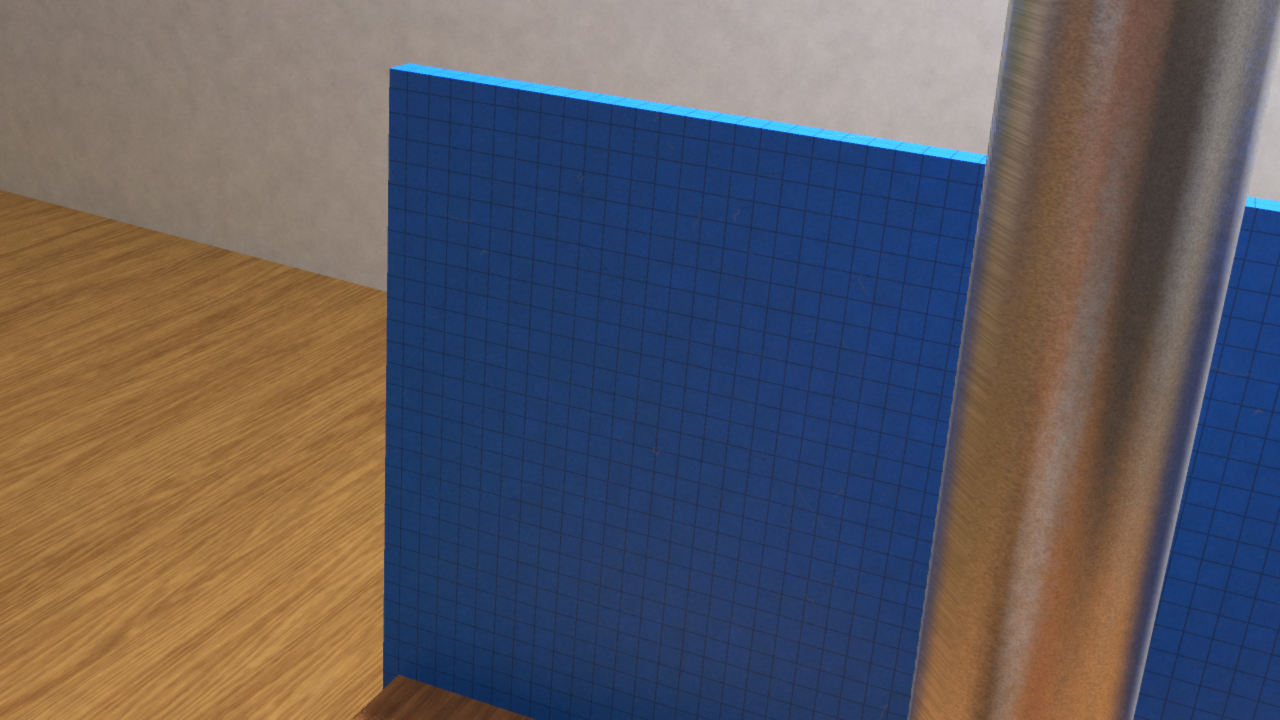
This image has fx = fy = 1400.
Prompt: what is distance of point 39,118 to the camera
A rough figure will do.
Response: 4.3 meters.

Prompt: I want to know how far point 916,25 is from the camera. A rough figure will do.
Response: 3.0 meters.

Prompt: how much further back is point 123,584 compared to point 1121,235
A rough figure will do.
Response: 2.0 meters.

